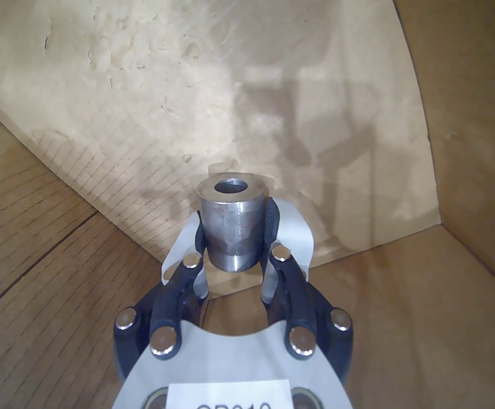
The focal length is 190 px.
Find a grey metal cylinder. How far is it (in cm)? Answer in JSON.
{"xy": [231, 224], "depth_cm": 9.4}
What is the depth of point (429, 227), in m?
0.127
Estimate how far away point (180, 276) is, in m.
0.079
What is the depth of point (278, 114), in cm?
9.9
